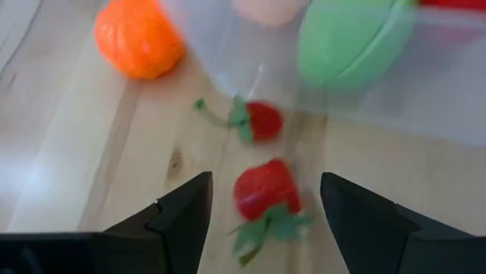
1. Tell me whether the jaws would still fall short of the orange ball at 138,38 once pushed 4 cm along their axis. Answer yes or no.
Yes
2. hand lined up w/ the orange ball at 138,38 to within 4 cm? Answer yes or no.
No
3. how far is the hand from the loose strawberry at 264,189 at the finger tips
It's 0.3 cm.
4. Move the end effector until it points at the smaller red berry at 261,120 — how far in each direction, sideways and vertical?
Move 0.1 cm left and 2.0 cm up.
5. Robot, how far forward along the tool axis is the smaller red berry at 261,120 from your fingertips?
Approx. 3.1 cm.
